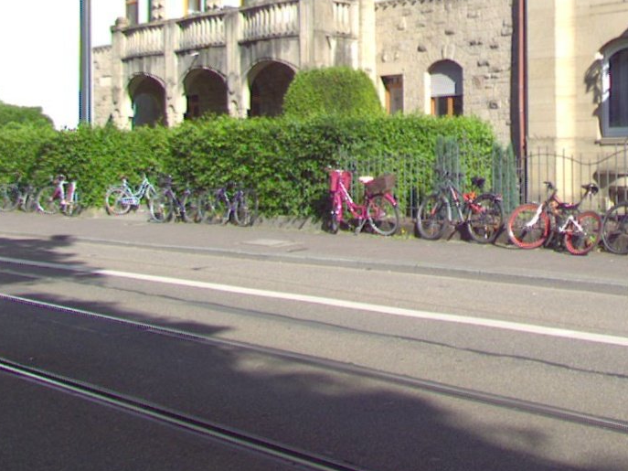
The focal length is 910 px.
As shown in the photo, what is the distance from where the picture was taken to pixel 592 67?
62.1 ft

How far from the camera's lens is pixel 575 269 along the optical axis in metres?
11.1

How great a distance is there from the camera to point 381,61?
23.6m

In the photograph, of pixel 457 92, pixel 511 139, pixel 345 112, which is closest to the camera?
pixel 345 112

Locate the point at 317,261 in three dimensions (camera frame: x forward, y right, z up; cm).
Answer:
(1297, 8, -33)

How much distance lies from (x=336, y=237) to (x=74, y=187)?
9749 mm

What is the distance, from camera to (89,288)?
446 inches

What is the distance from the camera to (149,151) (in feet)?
77.7

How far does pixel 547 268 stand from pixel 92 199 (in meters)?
14.3

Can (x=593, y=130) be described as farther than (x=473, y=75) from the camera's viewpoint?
No

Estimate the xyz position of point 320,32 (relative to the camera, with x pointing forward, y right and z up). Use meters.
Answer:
(22.73, 0.15, 4.91)

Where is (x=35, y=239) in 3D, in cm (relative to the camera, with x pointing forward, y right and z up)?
(1905, -529, -1)

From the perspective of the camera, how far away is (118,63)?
29.7m

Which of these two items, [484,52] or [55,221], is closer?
[484,52]

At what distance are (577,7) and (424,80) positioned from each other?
15.6 ft

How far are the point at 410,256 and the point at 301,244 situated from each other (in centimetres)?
285

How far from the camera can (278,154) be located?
1737 cm

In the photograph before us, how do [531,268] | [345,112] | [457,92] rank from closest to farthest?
[531,268] → [345,112] → [457,92]

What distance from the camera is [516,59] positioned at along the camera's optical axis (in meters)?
20.4

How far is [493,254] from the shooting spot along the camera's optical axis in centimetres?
1276

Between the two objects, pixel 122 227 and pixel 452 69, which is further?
pixel 452 69

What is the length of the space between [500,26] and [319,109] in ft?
17.6

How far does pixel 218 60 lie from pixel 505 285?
16751mm
